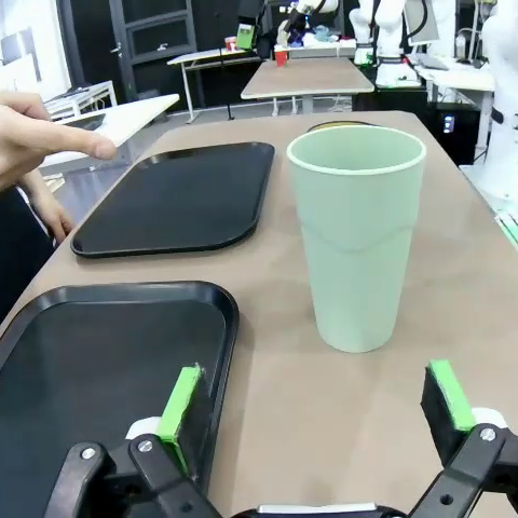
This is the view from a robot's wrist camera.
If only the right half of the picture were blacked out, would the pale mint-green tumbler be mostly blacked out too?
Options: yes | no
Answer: yes
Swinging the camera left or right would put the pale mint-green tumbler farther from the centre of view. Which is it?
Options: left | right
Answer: left
